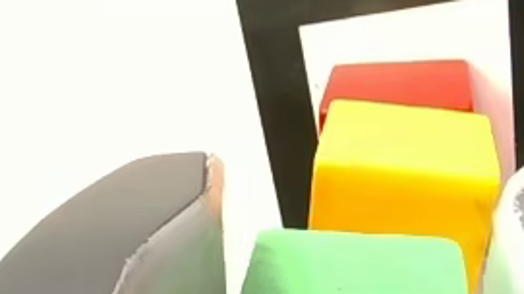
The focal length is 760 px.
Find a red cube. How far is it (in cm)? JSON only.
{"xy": [434, 84], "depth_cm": 21.8}
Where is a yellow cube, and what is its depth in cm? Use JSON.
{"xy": [405, 171], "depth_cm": 16.8}
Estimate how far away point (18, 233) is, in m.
0.301
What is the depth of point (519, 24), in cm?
21.9
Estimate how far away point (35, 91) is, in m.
0.268
